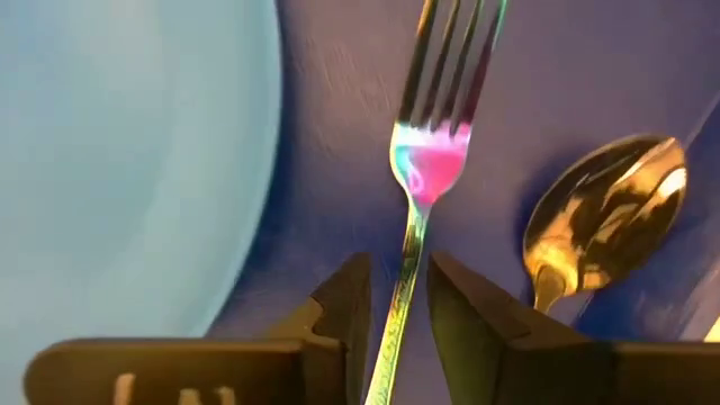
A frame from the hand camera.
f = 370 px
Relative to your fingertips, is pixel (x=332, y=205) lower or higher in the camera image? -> Higher.
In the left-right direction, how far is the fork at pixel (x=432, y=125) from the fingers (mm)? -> 13 to the right
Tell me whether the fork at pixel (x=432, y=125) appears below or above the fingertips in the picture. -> Above.
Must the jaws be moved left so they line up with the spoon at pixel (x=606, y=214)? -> No.
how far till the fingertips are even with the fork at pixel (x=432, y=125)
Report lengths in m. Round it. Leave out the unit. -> 0.03
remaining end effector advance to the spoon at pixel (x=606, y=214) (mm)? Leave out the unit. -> 8
